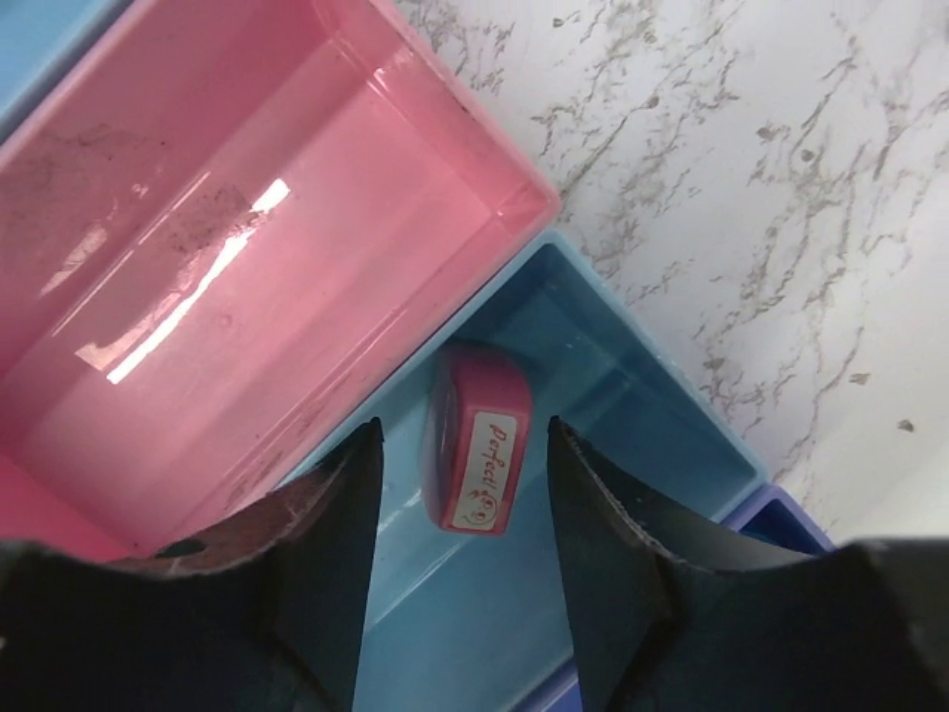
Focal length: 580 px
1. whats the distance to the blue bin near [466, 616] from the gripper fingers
Roughly 0.06 metres.
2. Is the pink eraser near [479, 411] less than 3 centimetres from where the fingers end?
Yes
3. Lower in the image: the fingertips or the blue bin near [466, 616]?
The blue bin near [466, 616].
